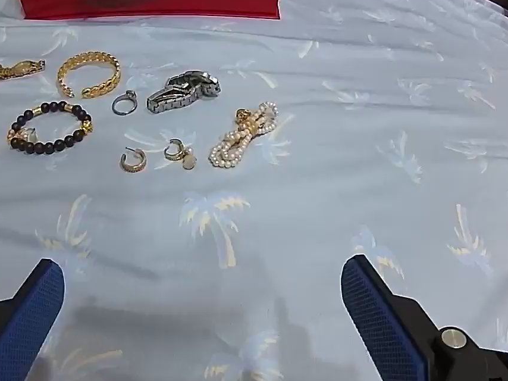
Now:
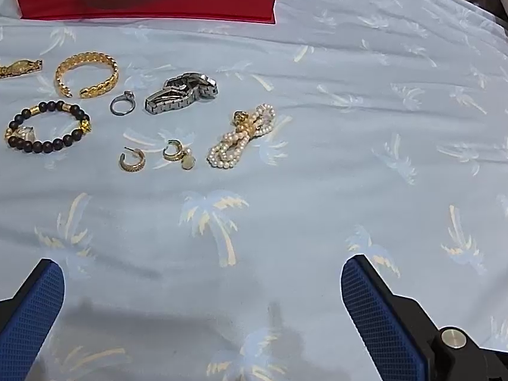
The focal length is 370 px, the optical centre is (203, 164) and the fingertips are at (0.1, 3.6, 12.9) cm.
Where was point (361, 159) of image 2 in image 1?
[366, 157]
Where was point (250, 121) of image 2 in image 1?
[252, 119]
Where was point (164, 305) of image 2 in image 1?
[163, 307]
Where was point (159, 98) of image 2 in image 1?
[161, 97]
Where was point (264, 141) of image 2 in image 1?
[267, 140]
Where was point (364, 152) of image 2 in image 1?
[369, 150]
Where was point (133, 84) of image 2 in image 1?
[135, 83]
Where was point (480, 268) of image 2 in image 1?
[488, 268]
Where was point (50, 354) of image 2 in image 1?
[49, 356]
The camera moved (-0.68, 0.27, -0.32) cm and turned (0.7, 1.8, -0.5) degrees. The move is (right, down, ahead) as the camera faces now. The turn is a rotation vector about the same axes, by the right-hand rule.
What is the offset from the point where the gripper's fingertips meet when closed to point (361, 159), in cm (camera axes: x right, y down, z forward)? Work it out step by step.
In image 1: (366, 157)
Lens distortion: too large to triangulate
Depth: about 26.3 cm
Right of the camera: about 12.0 cm
Down from the camera: about -0.3 cm
Offset = (right, down, depth) - fingertips = (12.0, -0.3, 26.3) - (0.1, 3.6, 12.9) = (11.9, -3.9, 13.4) cm
Between the fingers? no
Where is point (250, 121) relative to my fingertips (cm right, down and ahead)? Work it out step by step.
In image 1: (252, 119)
Lens distortion: small
Corrected for the turn = (252, 119) rotated by (-0.7, -1.8, 0.5) degrees = (241, 124)
Shift in x = 241 - 250 = -9 px, too small to triangulate
Depth: about 27.6 cm
Right of the camera = (x - centre x) * depth / focal length = (250 - 203) * 27.6 / 370 = 3.5 cm
Down from the camera = (y - centre y) * depth / focal length = (121 - 164) * 27.6 / 370 = -3.2 cm
Offset = (right, down, depth) - fingertips = (3.5, -3.2, 27.6) - (0.1, 3.6, 12.9) = (3.4, -6.8, 14.7) cm
Between the fingers? no
